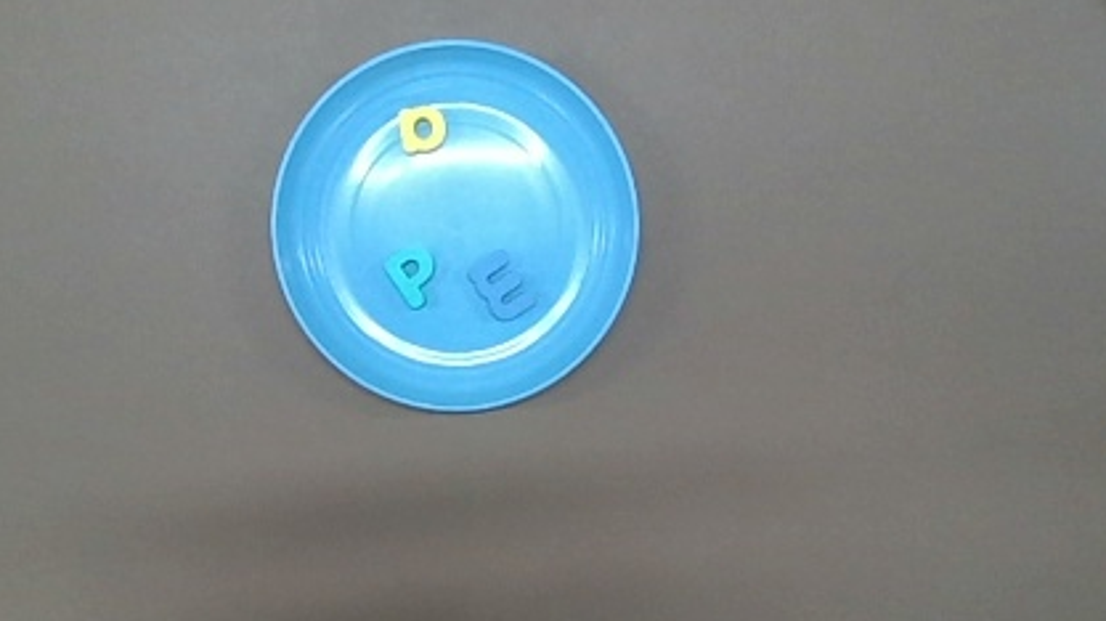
Input: At which pixel can you see the blue plate, and how far away, in centimeters? (Use 'NOT_FOUND' if it's out of view.)
Output: (332,311), 56.4cm
